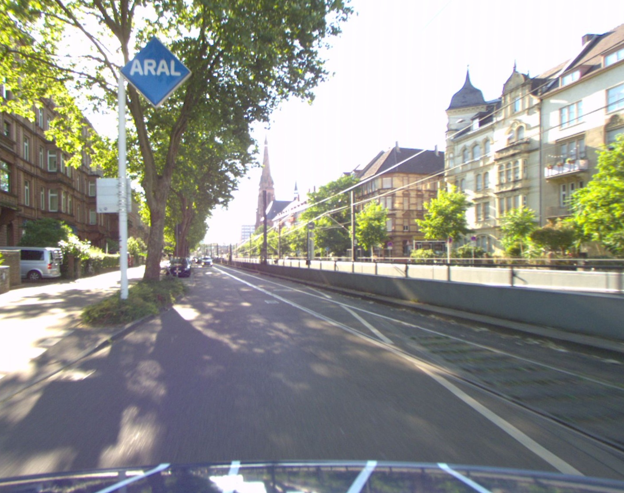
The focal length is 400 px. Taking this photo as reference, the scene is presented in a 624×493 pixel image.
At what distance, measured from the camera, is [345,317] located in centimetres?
1068

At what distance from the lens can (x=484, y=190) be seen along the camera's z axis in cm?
5056

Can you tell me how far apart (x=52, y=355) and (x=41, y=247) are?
20.9 meters

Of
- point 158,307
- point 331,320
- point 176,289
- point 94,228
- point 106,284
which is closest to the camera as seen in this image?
point 331,320

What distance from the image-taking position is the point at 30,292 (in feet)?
50.2

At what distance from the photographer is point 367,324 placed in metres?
9.84

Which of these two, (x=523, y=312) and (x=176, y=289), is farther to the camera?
(x=176, y=289)

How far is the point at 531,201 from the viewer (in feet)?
145

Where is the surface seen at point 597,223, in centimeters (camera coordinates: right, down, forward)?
(1515, -118, 2569)

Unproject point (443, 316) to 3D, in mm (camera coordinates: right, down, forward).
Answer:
(2927, 1669, 10181)

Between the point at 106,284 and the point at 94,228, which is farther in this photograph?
the point at 94,228

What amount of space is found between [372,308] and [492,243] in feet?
135

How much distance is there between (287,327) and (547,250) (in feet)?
130

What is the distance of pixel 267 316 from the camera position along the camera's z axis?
11078mm

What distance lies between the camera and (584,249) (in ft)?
129

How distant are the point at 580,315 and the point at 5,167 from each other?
30343 mm

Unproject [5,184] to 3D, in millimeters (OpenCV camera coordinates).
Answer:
(-20578, -4167, 23662)

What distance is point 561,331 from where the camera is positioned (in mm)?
7616

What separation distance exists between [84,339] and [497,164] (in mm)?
47348

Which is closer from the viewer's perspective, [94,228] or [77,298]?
[77,298]

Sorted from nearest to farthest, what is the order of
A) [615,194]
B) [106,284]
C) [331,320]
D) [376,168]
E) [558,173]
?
1. [331,320]
2. [106,284]
3. [615,194]
4. [558,173]
5. [376,168]

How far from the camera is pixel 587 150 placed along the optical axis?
39190 millimetres

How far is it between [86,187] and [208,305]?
44362 millimetres
